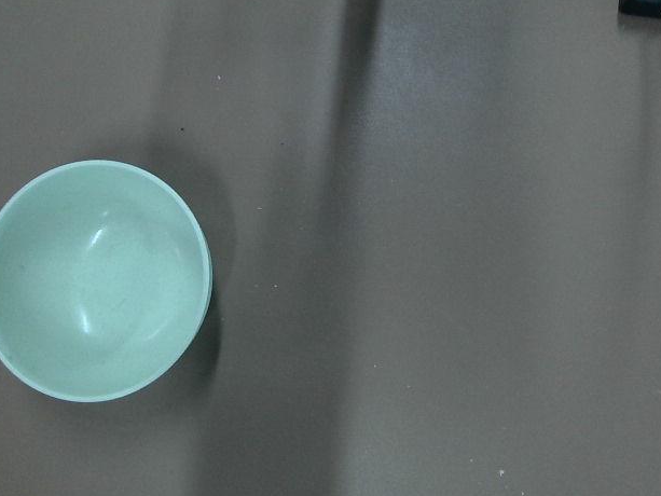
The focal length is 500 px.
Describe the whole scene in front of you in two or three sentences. An empty, pale green round bowl is at the left of a grey-brown surface, slightly cut off by the edge of the view. The rest of the surface is mostly bare, with a few tiny specks and soft shadows. A small part of something black shows in the top right corner.
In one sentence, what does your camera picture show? A pale green bowl sits on a plain grey-brown surface, seen from above.
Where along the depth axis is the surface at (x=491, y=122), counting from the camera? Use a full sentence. From the lens, the surface at (x=491, y=122) is about 33.2 centimeters away.
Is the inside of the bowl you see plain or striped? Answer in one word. Plain
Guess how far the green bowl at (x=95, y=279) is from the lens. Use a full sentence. The green bowl at (x=95, y=279) is at a depth of 34.1 centimeters.
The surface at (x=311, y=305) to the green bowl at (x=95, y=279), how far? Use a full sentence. The vector from the surface at (x=311, y=305) to the green bowl at (x=95, y=279) has a length of 14.9 centimeters.
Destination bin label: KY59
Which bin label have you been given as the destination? Bin KY59
